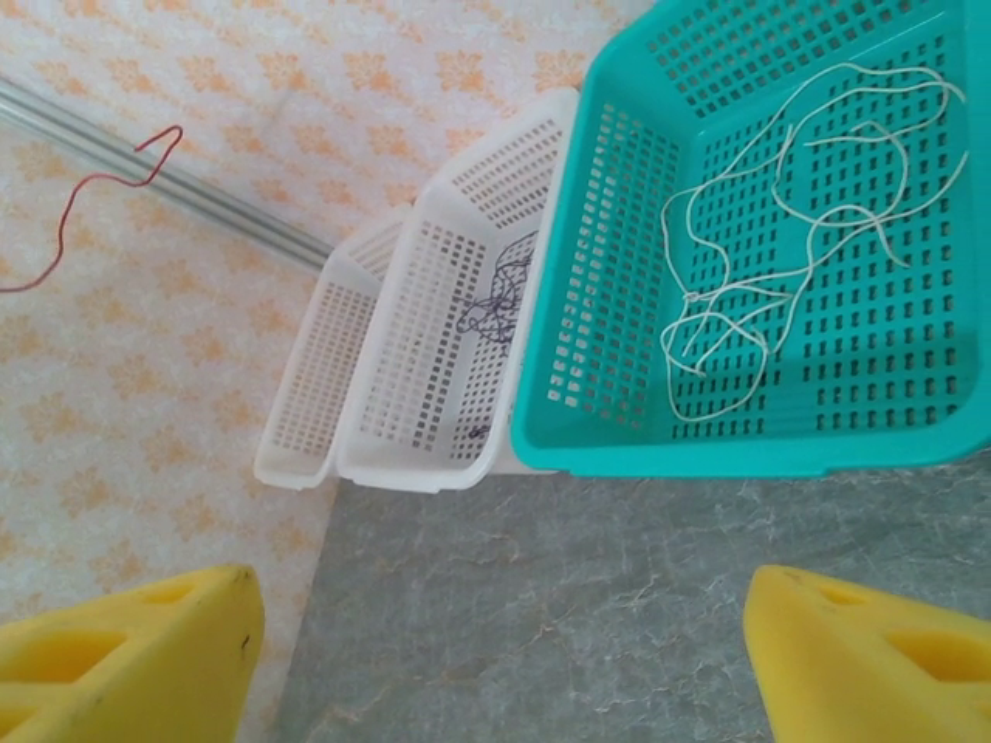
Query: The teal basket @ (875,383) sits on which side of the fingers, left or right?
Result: right
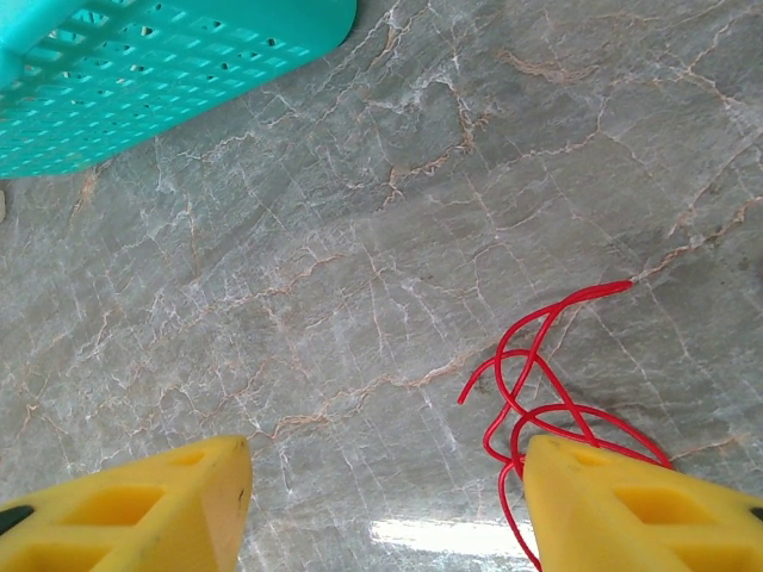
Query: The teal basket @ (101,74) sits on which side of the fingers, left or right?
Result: left
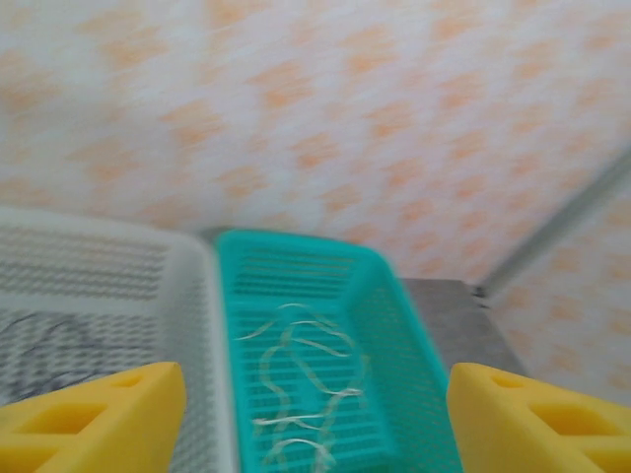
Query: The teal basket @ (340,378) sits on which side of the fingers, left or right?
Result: right
